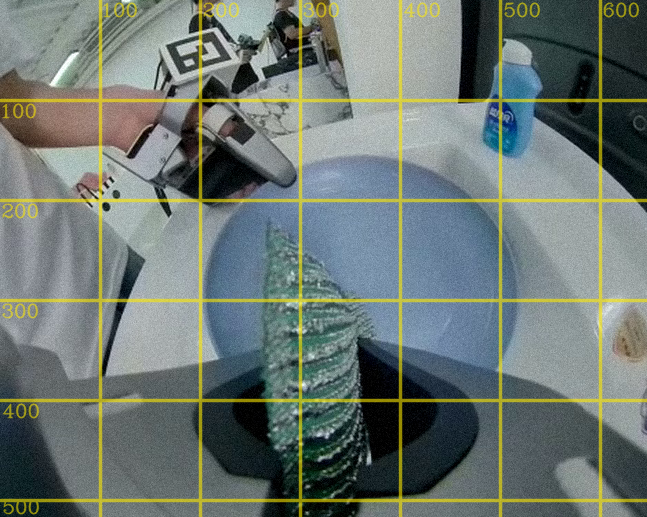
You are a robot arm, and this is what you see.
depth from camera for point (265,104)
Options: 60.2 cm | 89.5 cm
60.2 cm
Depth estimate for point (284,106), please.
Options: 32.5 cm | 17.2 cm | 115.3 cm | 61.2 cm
61.2 cm
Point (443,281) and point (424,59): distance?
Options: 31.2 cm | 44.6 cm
44.6 cm
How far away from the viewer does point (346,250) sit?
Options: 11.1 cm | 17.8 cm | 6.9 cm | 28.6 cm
17.8 cm
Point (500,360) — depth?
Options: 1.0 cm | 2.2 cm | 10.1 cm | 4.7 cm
10.1 cm
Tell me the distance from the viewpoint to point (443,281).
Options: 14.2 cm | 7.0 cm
14.2 cm
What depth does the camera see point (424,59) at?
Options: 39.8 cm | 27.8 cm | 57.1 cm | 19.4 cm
27.8 cm
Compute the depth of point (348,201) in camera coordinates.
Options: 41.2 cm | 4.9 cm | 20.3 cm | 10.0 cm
20.3 cm
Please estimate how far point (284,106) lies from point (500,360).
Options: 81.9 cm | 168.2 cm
81.9 cm
